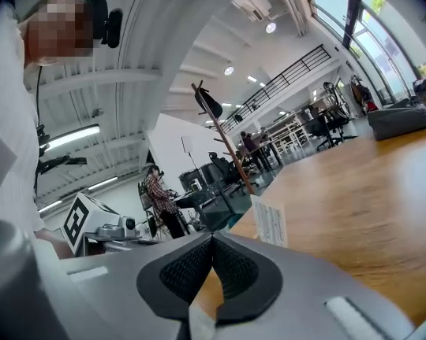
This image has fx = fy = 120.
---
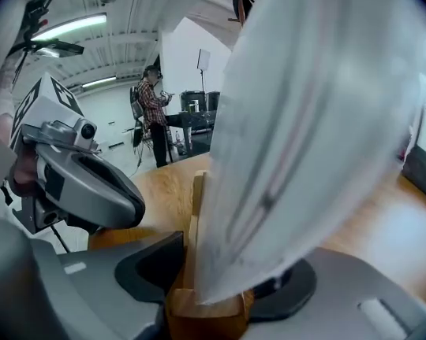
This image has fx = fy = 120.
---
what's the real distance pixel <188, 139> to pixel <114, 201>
That's roughly 4.3 feet.
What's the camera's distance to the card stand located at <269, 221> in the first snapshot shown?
Its depth is about 0.5 feet.
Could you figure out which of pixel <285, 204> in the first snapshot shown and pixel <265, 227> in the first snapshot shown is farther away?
Pixel <285, 204> in the first snapshot shown, by depth.
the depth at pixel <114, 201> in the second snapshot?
Pixel <114, 201> in the second snapshot sits about 0.2 feet away.
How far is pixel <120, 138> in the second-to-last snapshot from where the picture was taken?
Pixel <120, 138> in the second-to-last snapshot sits about 8.3 feet away.
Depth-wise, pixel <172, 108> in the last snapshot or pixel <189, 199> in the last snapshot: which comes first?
I'd say pixel <189, 199> in the last snapshot.
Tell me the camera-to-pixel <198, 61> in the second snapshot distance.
I'd estimate 5.9 feet.
